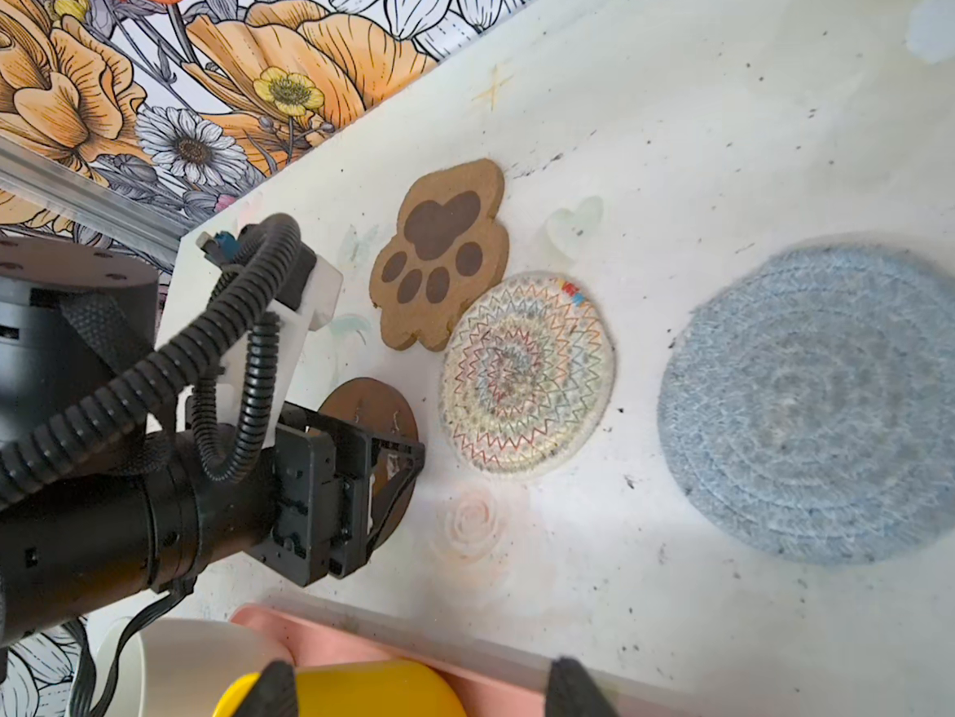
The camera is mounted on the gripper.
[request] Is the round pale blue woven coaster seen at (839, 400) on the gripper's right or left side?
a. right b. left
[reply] a
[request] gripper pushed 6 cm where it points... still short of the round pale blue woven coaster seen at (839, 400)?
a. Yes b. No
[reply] a
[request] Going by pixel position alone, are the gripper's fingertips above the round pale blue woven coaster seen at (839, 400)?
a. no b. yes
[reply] a
